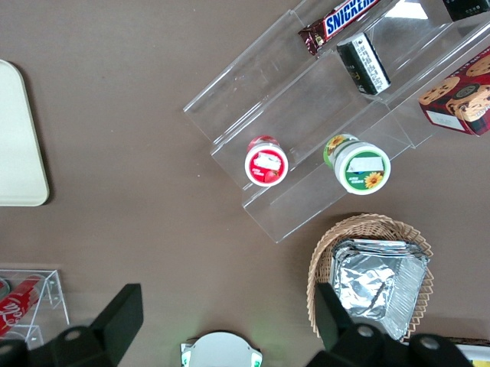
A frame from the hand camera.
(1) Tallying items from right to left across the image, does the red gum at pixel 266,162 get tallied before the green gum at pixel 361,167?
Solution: no
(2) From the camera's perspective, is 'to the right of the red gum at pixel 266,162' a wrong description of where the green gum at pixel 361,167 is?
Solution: no
